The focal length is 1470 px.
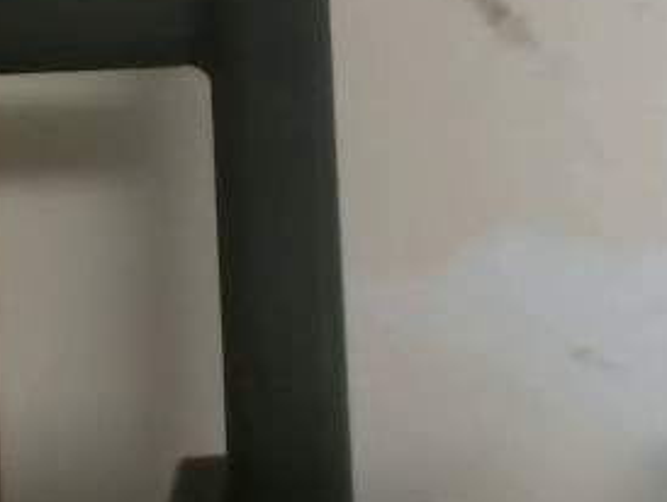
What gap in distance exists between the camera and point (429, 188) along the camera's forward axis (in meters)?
0.242

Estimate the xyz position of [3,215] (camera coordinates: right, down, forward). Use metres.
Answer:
(-0.055, -0.006, 0.244)

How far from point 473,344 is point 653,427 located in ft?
0.104

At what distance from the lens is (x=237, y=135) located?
6.50 inches

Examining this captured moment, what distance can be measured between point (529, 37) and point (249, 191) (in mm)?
92

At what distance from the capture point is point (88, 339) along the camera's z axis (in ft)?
0.799

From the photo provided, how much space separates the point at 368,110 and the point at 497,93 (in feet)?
0.070

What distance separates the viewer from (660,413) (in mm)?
240

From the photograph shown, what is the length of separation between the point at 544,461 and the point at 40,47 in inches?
4.45

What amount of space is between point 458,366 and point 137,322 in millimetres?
53

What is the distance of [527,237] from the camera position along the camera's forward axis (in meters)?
0.241

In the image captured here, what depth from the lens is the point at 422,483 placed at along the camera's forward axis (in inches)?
9.49

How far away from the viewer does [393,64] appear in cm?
24.3

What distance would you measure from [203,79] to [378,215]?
3.7 centimetres

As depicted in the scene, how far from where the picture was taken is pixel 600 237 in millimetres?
241

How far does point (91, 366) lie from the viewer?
243 mm

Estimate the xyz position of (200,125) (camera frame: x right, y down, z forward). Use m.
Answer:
(-0.022, -0.021, 0.244)

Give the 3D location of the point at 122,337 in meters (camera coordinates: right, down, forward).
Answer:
(-0.035, 0.014, 0.243)
